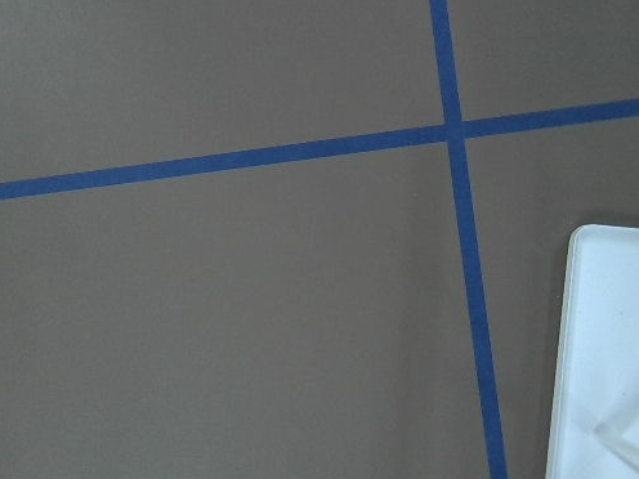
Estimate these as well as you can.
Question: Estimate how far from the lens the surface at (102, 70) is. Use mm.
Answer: 359 mm

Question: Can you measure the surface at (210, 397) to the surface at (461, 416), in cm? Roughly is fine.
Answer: 15 cm

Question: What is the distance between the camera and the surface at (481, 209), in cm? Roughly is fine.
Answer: 35 cm

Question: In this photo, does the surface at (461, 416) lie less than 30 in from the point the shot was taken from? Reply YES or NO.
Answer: YES

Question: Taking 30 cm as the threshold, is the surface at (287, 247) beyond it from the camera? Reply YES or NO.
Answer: YES

